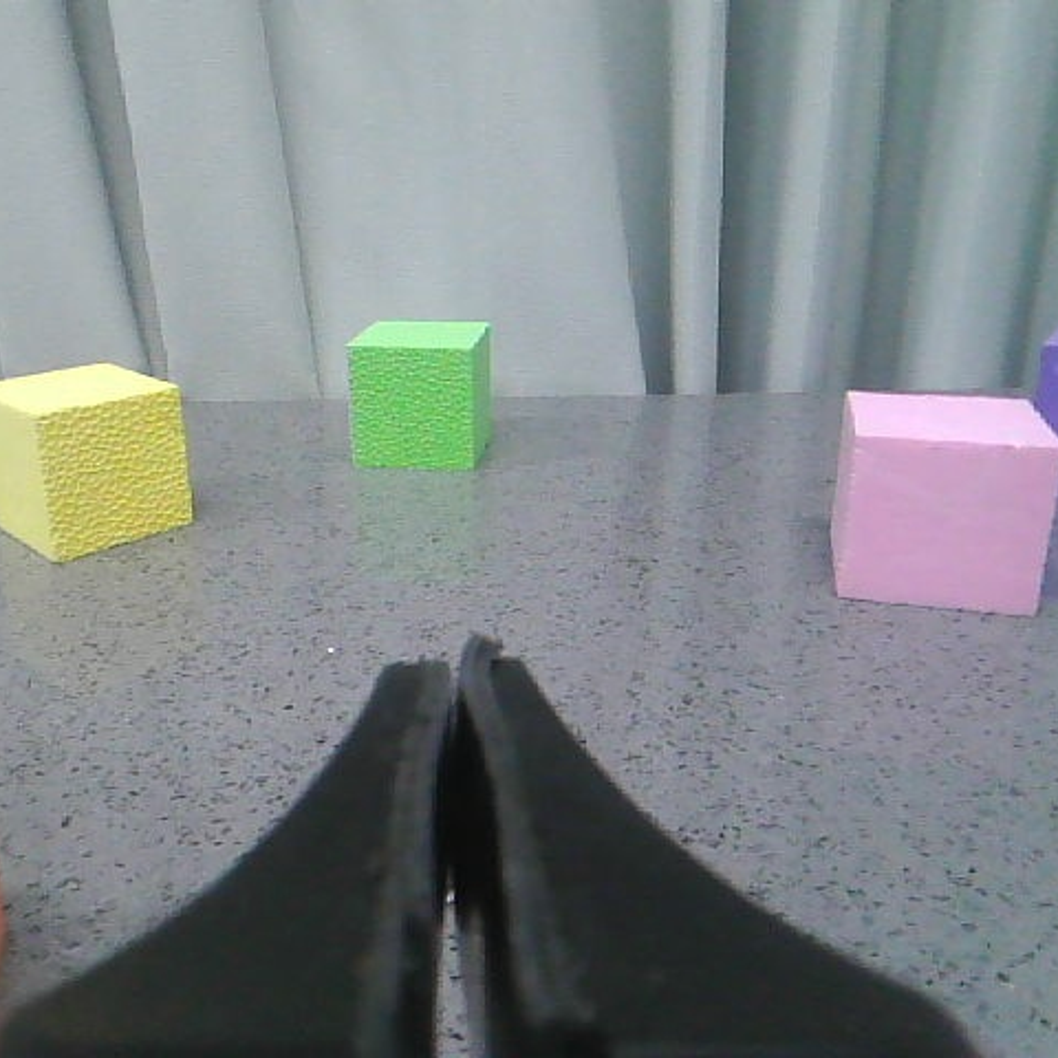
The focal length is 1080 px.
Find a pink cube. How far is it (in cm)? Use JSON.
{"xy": [946, 479], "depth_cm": 35.4}
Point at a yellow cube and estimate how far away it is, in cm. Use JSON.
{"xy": [84, 461], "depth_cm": 41.4}
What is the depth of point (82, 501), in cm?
41.7
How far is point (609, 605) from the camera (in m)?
0.374
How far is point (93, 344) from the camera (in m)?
0.635
